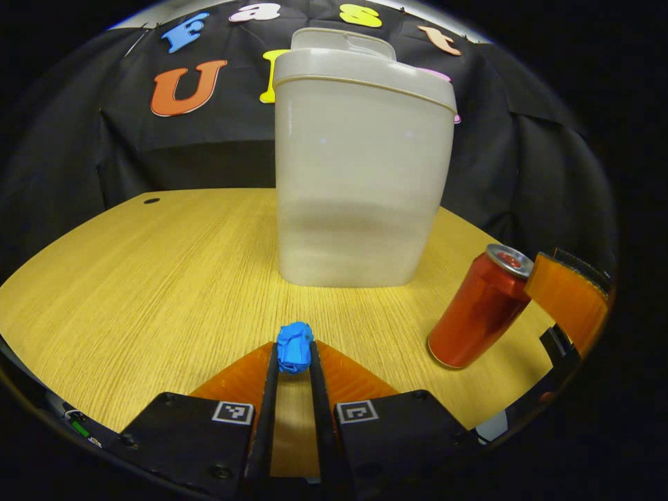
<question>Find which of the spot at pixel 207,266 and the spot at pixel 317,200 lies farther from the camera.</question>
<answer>The spot at pixel 207,266 is farther.</answer>
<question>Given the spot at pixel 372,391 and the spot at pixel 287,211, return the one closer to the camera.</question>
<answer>The spot at pixel 372,391 is nearer the lens.</answer>
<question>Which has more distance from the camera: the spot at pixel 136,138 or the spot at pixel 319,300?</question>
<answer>It's the spot at pixel 136,138.</answer>
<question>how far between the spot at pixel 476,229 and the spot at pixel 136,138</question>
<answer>It comes to 119.8 cm.</answer>
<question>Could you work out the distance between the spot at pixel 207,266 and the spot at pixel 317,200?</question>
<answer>Estimated: 17.6 cm.</answer>
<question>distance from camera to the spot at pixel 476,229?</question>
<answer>Depth: 53.9 cm.</answer>
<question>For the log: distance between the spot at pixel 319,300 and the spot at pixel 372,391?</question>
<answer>About 15.4 cm, straight-line.</answer>
